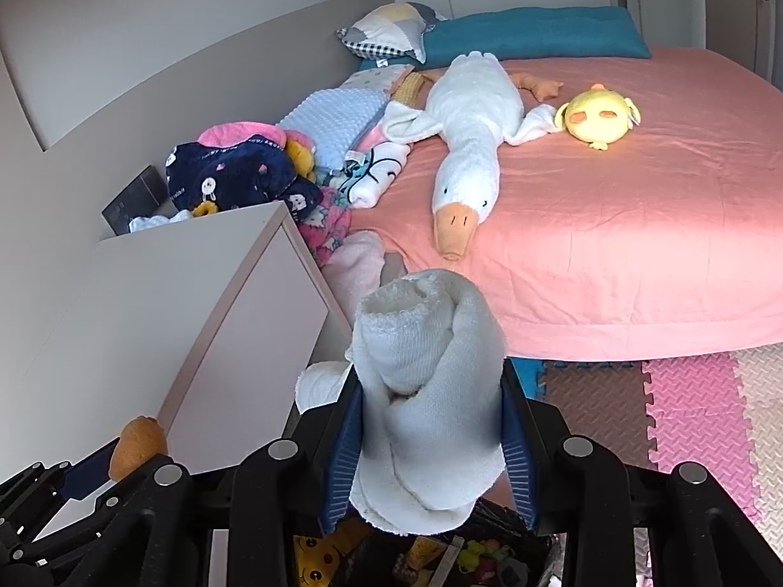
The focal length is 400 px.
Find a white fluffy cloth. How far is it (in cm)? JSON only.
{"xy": [429, 343], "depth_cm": 9.7}
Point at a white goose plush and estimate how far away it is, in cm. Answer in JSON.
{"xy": [475, 106], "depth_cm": 92.3}
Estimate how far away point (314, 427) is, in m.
0.086
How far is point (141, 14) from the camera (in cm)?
57.1
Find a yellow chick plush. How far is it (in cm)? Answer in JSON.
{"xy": [596, 115], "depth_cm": 86.7}
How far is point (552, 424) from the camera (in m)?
0.086
